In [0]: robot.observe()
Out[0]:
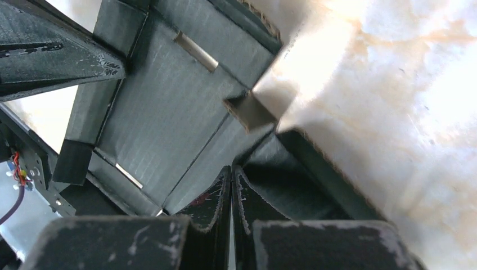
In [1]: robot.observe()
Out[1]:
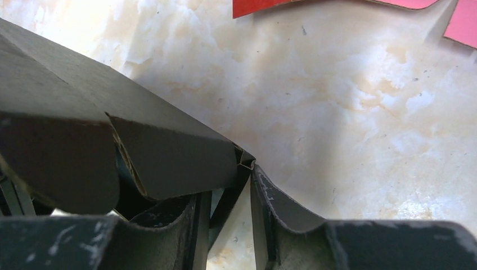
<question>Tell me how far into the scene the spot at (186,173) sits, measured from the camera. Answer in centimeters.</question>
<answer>9.3 cm, roughly.</answer>
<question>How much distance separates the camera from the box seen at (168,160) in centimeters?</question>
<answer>About 8.3 cm.</answer>
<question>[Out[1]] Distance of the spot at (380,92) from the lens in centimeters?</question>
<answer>I'd say 13.0 cm.</answer>
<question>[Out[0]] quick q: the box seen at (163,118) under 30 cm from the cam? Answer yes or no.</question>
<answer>Yes</answer>
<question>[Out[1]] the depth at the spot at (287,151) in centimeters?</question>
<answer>Roughly 14.7 cm.</answer>
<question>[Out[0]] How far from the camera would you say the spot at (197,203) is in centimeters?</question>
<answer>Maybe 8.7 cm.</answer>
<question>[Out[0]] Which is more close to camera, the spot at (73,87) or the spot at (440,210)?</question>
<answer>The spot at (440,210) sits closer.</answer>
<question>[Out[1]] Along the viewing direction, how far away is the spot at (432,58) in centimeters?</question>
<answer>12.2 cm.</answer>
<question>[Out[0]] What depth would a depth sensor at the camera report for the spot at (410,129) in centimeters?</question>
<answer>Roughly 10.4 cm.</answer>
